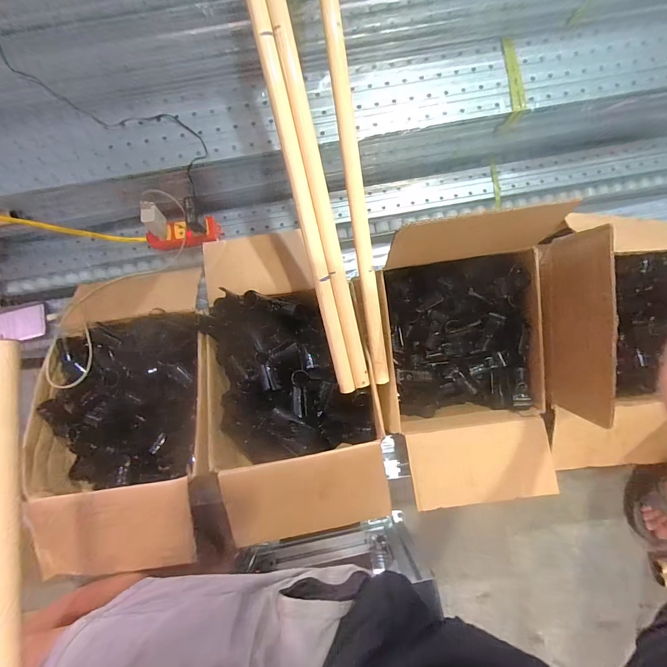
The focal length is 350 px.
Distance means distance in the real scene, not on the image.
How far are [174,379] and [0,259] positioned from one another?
56.5 centimetres

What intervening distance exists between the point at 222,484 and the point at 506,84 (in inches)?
35.70

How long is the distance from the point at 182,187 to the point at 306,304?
427mm

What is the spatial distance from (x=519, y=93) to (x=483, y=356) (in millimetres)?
530

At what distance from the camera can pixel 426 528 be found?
82.3 centimetres

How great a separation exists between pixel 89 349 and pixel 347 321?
478mm

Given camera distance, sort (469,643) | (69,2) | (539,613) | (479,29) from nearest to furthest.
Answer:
(469,643) < (69,2) < (479,29) < (539,613)

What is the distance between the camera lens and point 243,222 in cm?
84.1

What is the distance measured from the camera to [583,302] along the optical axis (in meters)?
0.568

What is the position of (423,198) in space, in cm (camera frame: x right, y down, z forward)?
(21.8, -32.7, 85.1)

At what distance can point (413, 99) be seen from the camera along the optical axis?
70.4 cm

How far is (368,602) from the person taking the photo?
374mm

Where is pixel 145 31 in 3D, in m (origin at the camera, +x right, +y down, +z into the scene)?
(-0.336, -0.540, 0.629)

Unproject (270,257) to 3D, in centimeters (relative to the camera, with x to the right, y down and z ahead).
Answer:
(-12.5, -15.1, 70.0)

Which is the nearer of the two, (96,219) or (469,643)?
(469,643)

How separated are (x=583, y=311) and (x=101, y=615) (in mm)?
760

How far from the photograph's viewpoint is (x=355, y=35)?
2.167 ft

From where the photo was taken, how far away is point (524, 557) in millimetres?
793

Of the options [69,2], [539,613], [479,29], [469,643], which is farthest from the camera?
[539,613]

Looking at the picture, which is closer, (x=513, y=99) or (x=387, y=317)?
(x=387, y=317)

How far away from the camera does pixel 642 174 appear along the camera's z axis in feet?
2.866

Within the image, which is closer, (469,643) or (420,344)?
(469,643)

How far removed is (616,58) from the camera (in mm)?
714
